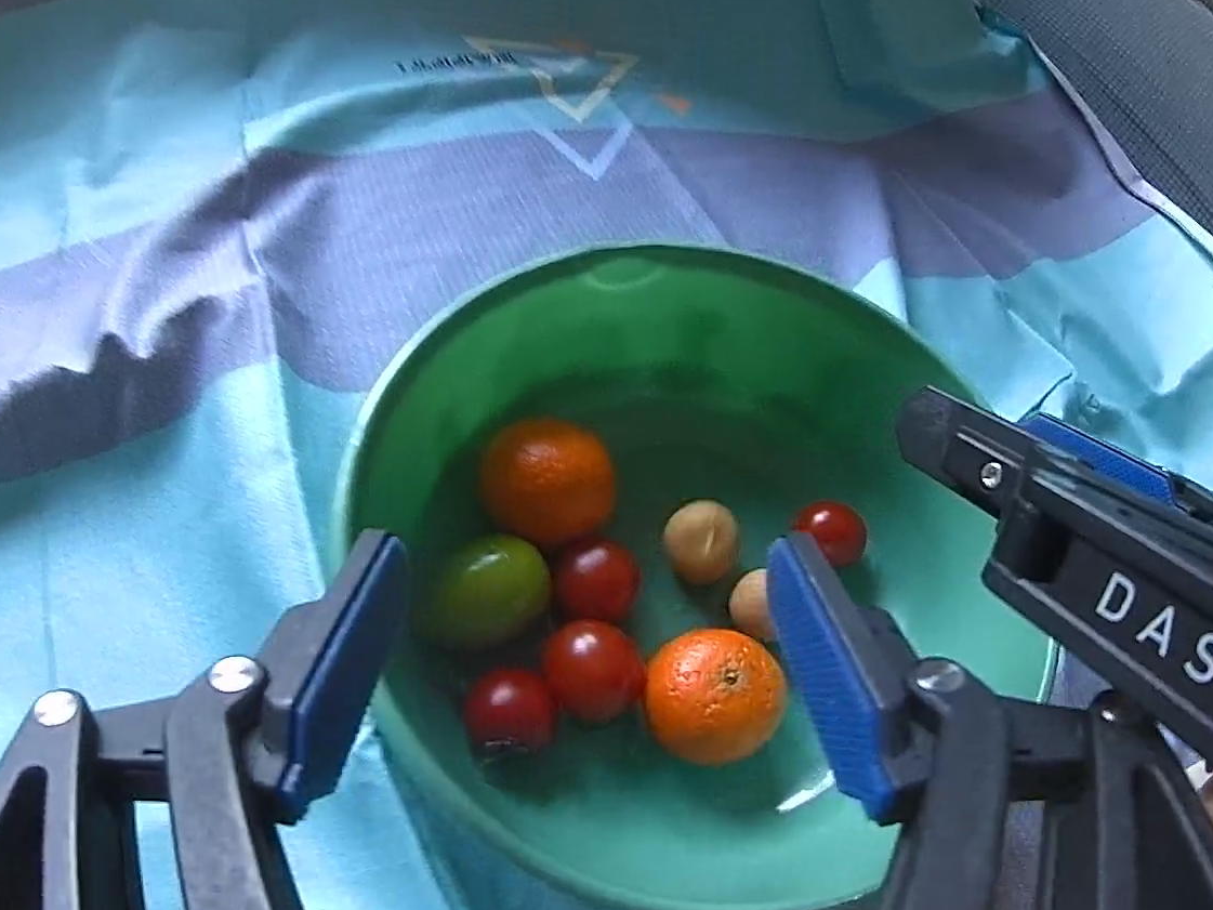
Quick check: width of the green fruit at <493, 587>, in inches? roughly 1.2 inches
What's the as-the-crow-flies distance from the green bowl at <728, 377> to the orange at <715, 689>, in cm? roughly 12.7 centimetres
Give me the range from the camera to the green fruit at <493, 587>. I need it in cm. roughly 19.0 centimetres
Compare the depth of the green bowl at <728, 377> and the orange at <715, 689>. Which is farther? the green bowl
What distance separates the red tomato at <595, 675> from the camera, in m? roughly 0.176 metres
